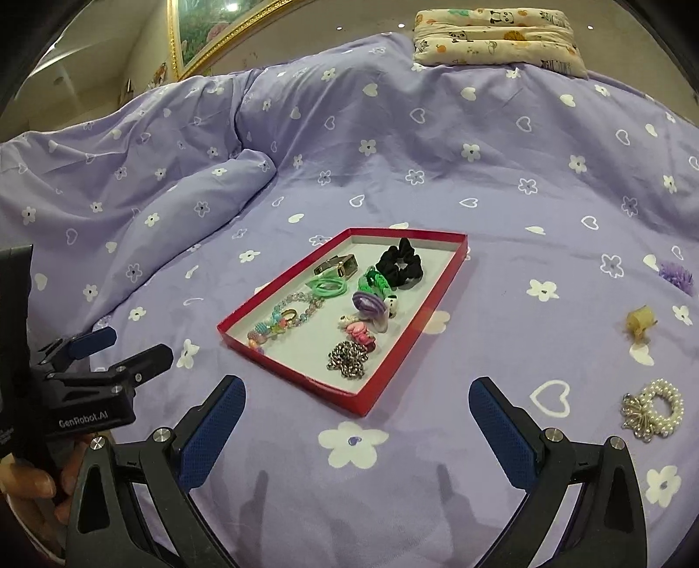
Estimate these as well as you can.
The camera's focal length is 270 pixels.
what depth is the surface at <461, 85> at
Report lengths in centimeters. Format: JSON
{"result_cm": 43.2}
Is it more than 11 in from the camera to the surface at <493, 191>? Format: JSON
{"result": true}
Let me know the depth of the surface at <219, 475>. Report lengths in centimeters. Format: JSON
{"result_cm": 14.4}
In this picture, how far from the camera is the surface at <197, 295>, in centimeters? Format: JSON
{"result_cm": 41.4}
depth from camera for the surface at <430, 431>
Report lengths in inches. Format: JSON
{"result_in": 6.5}
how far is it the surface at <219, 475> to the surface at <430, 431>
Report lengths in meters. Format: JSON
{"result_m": 0.155}
